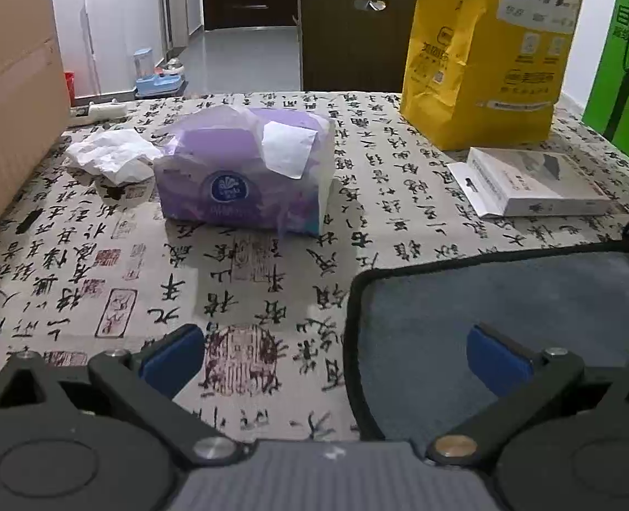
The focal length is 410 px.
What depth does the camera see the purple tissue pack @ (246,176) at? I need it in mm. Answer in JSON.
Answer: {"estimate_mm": 286}
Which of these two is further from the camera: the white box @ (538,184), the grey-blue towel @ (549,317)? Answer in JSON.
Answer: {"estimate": "white box"}
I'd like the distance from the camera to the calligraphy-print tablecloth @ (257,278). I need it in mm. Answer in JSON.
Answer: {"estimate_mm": 285}
